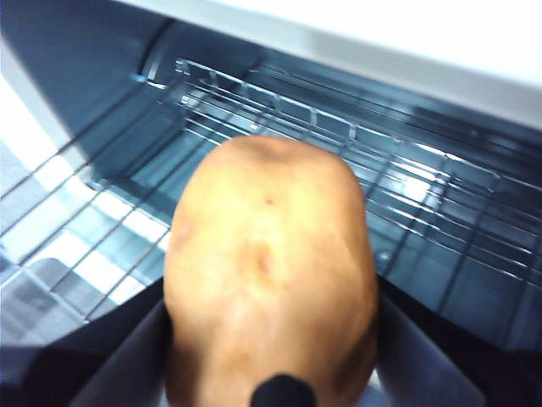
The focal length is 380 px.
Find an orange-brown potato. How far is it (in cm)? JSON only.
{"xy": [272, 290], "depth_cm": 8.1}
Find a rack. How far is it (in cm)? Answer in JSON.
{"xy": [456, 239], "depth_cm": 23.6}
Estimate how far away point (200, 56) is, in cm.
27.3
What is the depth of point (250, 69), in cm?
33.3
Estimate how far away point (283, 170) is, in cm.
9.4
